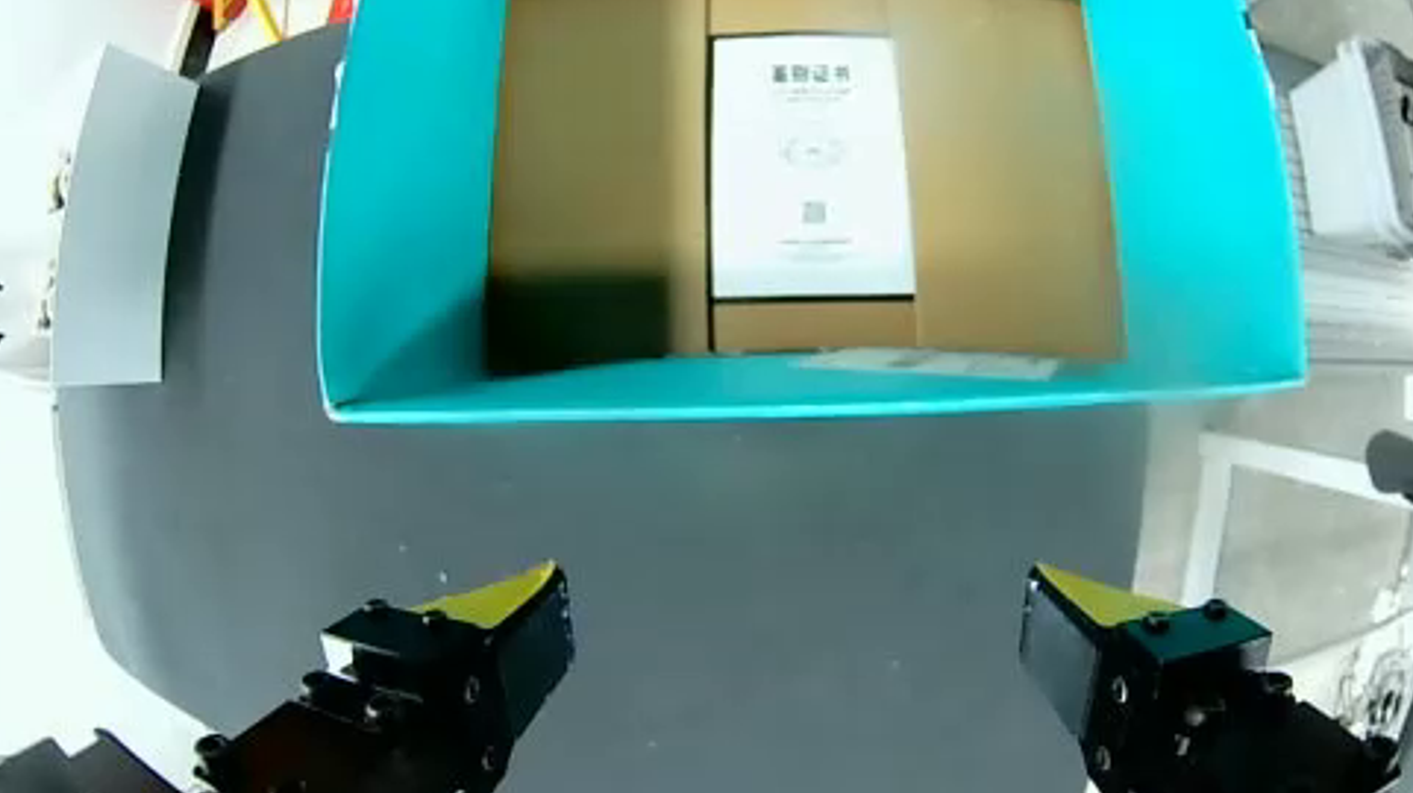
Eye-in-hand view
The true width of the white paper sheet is 0.111m.
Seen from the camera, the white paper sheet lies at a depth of 0.346m.
